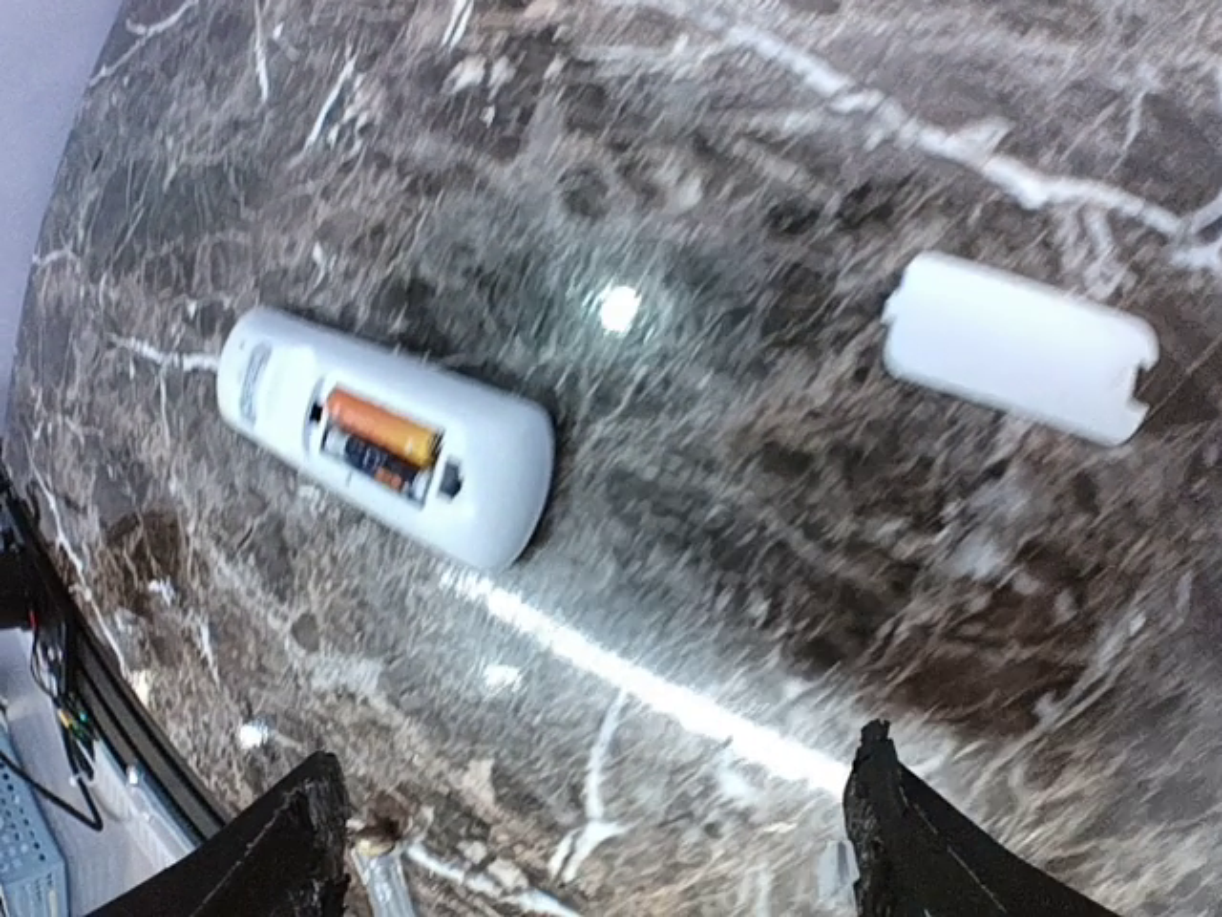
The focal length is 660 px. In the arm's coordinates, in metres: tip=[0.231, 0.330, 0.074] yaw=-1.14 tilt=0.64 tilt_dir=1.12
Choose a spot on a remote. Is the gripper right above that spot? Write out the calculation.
Remote: at (493, 457)
Where the gripper would land: (708, 683)
Error right in the picture ~ -0.049 m
Error up in the picture ~ 0.054 m
Picture right, in the arm's axes = (cos(yaw), sin(yaw)) = (cos(-1.14), sin(-1.14)) = (0.418, -0.909)
Picture up, in the arm's axes = (-sin(yaw), cos(yaw)) = (0.909, 0.418)
Move = error right * picture right + error up * picture up = -0.049 * (0.418, -0.909) + 0.054 * (0.909, 0.418) = (0.029, 0.067) m
Goal = tip + move = (0.231, 0.330) + (0.029, 0.067) = (0.260, 0.397) m
Distance to move = sqrt(0.029**2 + 0.067**2) = 0.073 m
Lined up (within 0.02 m)? 0.073 >= 0.02, so no
